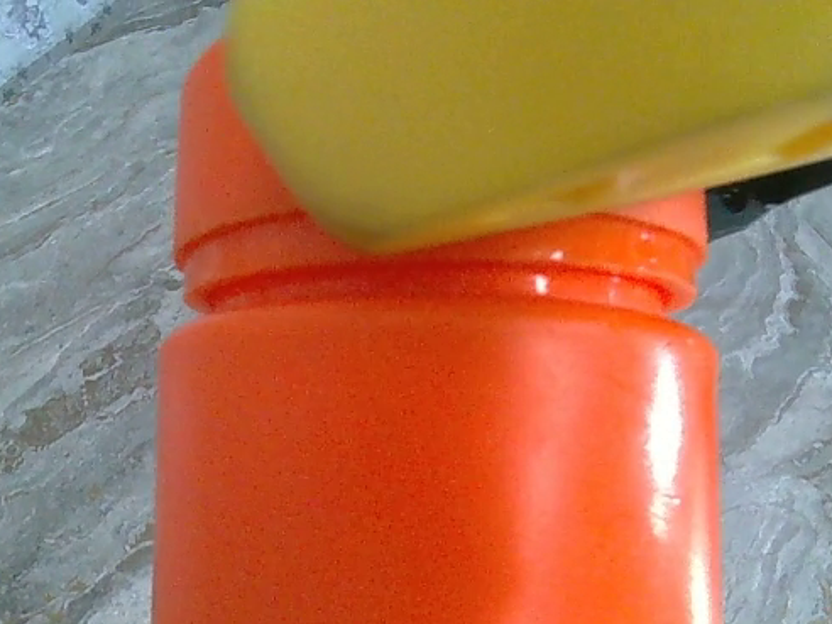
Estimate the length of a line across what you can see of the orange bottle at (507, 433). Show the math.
Real size ≈ 5.1 cm
Endpoints: (159, 427), (715, 437)
Size in pixels = √((715 − 159)² + (437 − 427)²) = 556 px
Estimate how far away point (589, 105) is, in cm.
3.2
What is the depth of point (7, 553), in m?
0.314
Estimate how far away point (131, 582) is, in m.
0.312
